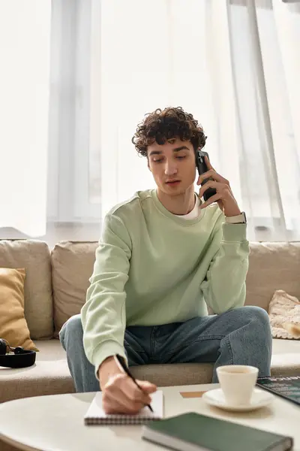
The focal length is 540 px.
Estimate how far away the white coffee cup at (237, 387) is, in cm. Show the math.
Edge pixels: (216, 372), (258, 372)
Physical size ≈ 7.8 cm
Size in pixels = 258 − 216 = 42 px
Depth = focal length × physical size ÷ size in pixels = 540 × 7.8 ÷ 42 = 100.3 cm
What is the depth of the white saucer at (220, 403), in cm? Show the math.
Edge pixels: (202, 398), (272, 398)
Physical size ≈ 13.4 cm
Size in pixels = 272 − 202 = 70 px
Depth = focal length × physical size ÷ size in pixels = 540 × 13.4 ÷ 70 = 103.4 cm
